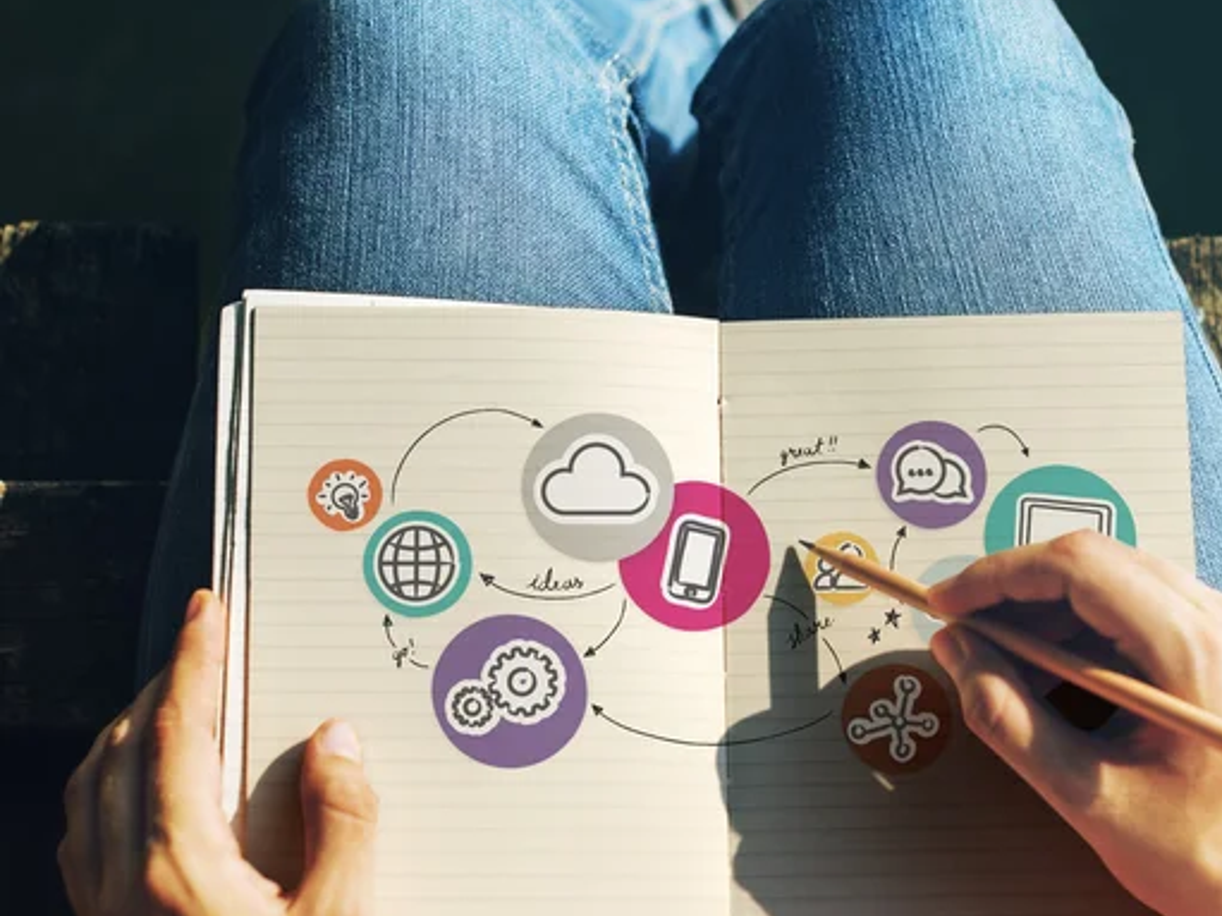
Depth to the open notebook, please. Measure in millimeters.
About 714 millimeters.
